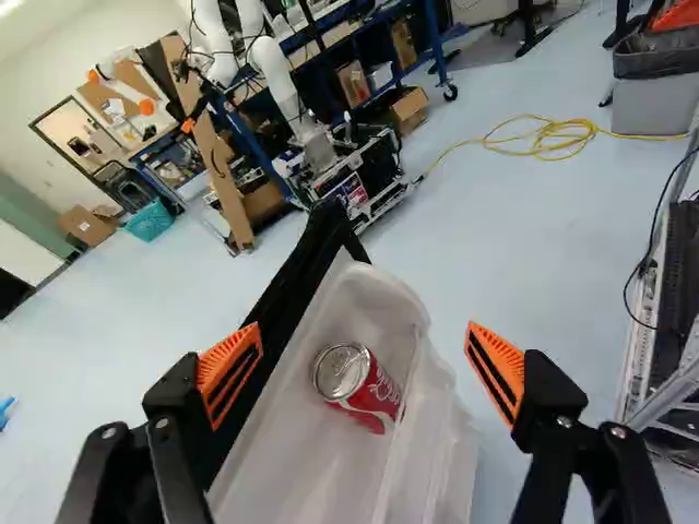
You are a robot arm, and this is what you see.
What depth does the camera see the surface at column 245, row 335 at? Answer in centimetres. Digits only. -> 15.7
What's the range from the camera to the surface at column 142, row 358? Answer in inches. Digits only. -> 67.0
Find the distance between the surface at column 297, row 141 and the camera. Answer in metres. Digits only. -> 1.380
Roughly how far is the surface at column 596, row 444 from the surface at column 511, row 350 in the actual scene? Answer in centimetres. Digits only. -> 5.1
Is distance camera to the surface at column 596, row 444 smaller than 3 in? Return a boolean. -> False
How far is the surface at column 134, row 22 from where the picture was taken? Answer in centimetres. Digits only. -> 384.2
